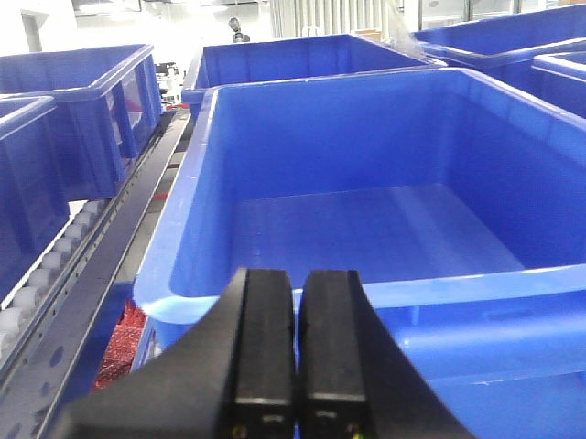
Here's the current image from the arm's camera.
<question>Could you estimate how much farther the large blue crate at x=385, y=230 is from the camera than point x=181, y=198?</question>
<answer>Roughly 23.8 cm.</answer>
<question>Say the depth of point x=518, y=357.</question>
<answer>Roughly 19.3 cm.</answer>
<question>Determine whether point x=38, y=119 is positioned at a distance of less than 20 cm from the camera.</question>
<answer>No.</answer>
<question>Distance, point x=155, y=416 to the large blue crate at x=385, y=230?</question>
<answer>Roughly 48.6 cm.</answer>
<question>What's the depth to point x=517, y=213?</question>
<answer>Roughly 44.8 cm.</answer>
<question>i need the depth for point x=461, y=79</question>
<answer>Roughly 54.5 cm.</answer>
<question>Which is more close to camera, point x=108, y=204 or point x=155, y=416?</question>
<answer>Point x=155, y=416.</answer>
